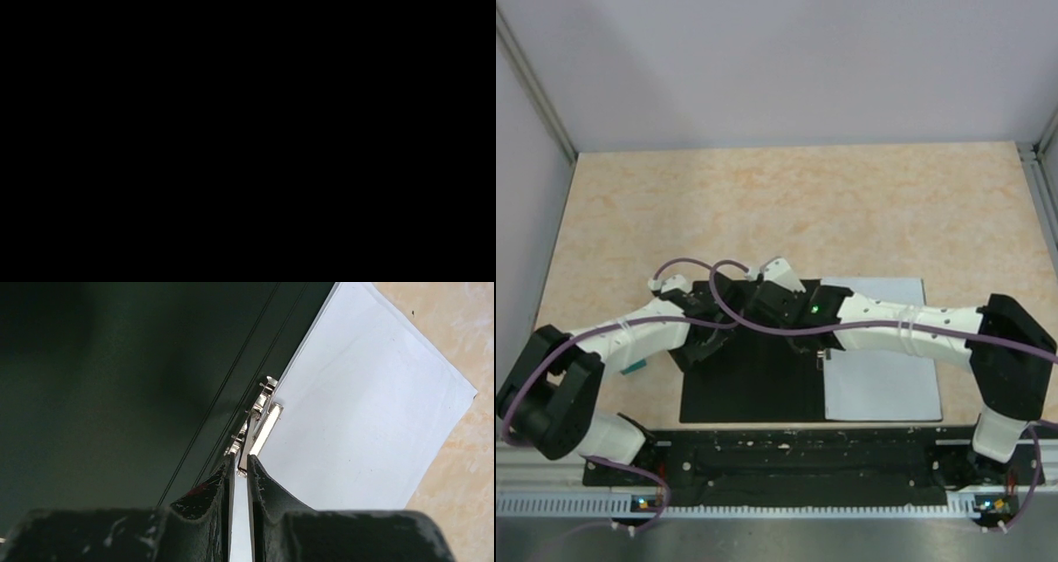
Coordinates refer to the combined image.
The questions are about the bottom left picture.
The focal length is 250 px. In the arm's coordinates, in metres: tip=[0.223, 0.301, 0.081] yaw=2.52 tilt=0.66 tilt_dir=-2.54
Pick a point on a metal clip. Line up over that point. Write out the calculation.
Metal clip: at (259, 419)
Going straight down, the gripper lands at: (221, 429)
Error right in the picture: about 0.031 m
Error up in the picture: about 0.008 m
Picture right, in the arm's axes = (cos(yaw), sin(yaw)) = (cos(2.52), sin(2.52)) = (-0.813, 0.582)
Picture up, in the arm's axes = (-sin(yaw), cos(yaw)) = (-0.582, -0.813)
Move = error right * picture right + error up * picture up = 0.031 * (-0.813, 0.582) + 0.008 * (-0.582, -0.813) = (-0.030, 0.012) m
Target = tip + move = (0.223, 0.301) + (-0.030, 0.012) = (0.193, 0.313) m
Length of the move = sqrt((-0.030)^2 + 0.012^2) = 0.032 m
Lined up before moving (within 0.02 m)? 0.032 >= 0.02, so no
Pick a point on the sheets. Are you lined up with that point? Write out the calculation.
Sheets: at (361, 428)
Going straight down, the gripper lands at: (221, 429)
Error right in the picture: about 0.140 m
Error up in the picture: about -0.009 m
Picture right, in the arm's axes = (cos(yaw), sin(yaw)) = (cos(2.52), sin(2.52)) = (-0.813, 0.582)
Picture up, in the arm's axes = (-sin(yaw), cos(yaw)) = (-0.582, -0.813)
Move = error right * picture right + error up * picture up = 0.140 * (-0.813, 0.582) + (-0.009) * (-0.582, -0.813) = (-0.109, 0.089) m
Target = tip + move = (0.223, 0.301) + (-0.109, 0.089) = (0.114, 0.390) m
Length of the move = sqrt((-0.109)^2 + 0.089^2) = 0.141 m
Lined up (within 0.02 m)? 0.141 >= 0.02, so no
